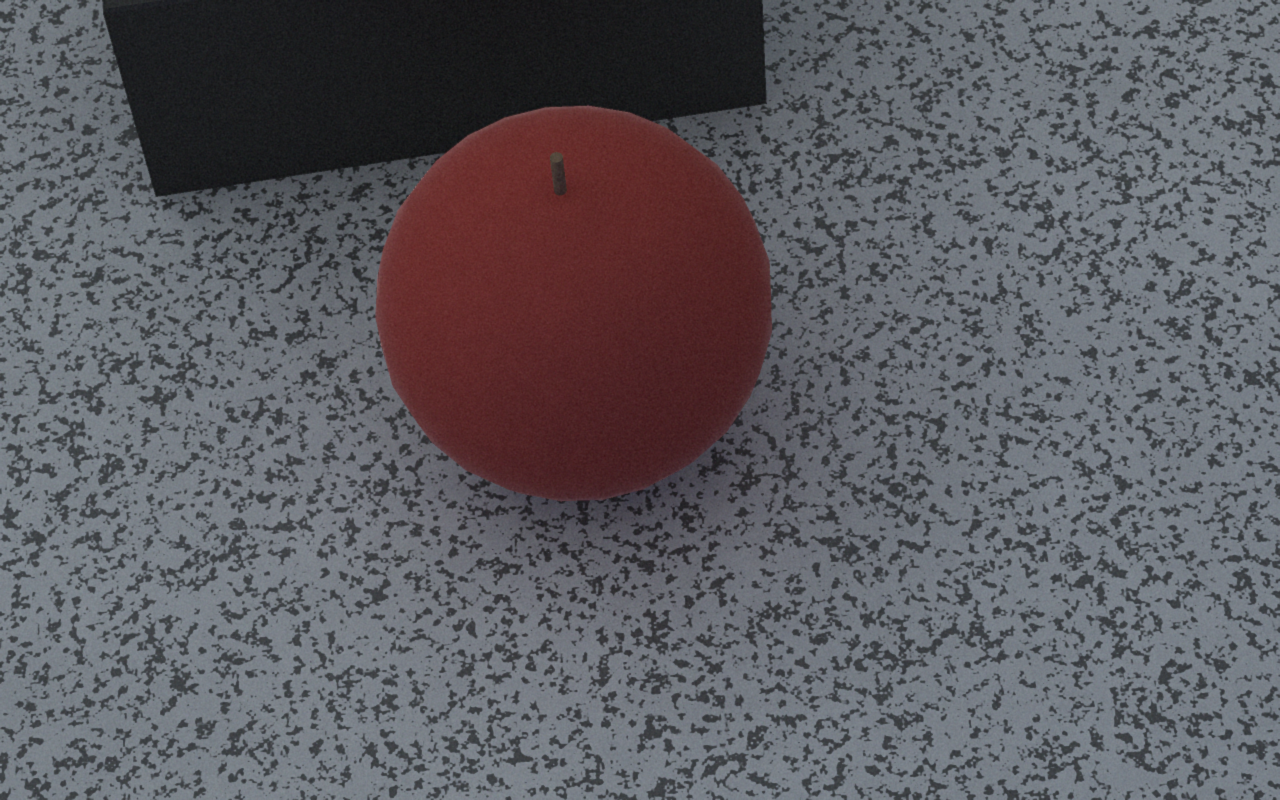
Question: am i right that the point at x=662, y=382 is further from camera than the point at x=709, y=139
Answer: no

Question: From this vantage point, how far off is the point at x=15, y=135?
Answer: around 75.1 centimeters

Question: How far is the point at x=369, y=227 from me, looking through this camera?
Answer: around 73.0 centimeters

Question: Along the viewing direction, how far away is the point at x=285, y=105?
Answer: around 71.9 centimeters

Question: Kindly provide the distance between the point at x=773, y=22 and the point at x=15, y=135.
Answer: around 17.5 centimeters

